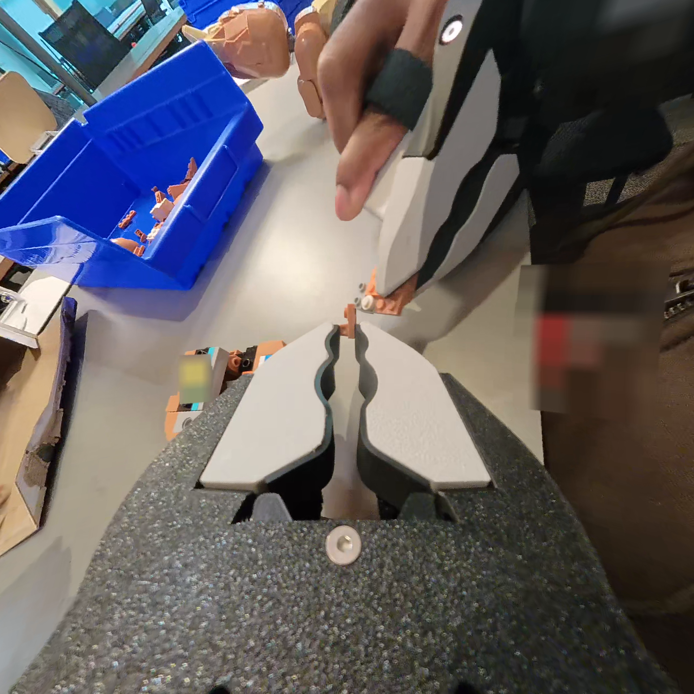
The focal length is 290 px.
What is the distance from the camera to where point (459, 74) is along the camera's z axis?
96mm

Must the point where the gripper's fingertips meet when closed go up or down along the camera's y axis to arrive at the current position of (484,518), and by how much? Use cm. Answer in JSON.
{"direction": "down", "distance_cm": 4.3}

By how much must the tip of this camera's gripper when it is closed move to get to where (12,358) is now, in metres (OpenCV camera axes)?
(-0.421, 0.023, 0.224)

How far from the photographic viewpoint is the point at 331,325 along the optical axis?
12.2 centimetres

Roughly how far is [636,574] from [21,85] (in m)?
2.419

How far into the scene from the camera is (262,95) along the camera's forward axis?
435 mm

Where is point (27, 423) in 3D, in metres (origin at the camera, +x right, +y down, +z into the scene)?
(-0.318, 0.076, 0.290)

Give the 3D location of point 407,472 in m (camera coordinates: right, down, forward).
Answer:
(0.014, 0.028, 0.065)

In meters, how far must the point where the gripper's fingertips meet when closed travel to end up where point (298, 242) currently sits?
0.136

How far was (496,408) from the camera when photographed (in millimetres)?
133

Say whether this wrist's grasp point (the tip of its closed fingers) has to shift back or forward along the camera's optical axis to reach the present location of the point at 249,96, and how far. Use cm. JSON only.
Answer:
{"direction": "forward", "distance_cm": 31.0}

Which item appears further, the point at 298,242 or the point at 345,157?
the point at 298,242

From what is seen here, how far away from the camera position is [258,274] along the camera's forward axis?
0.251m

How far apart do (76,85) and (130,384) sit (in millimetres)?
754

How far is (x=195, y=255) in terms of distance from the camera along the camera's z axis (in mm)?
278

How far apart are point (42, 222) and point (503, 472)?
32.0 cm

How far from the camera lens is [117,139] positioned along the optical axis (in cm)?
39.9

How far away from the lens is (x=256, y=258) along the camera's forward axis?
26.3 centimetres

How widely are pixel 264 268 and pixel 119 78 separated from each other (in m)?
2.702

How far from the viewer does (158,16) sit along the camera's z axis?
383.9cm

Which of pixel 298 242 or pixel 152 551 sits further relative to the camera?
pixel 298 242

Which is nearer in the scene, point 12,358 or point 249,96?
point 12,358

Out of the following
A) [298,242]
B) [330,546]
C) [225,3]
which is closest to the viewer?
[330,546]

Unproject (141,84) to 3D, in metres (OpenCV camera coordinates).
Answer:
(-0.226, -0.289, 0.320)

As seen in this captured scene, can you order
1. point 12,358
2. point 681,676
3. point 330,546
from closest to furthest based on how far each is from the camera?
point 330,546 → point 681,676 → point 12,358

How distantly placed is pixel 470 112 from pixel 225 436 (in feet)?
0.451

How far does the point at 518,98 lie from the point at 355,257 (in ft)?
0.386
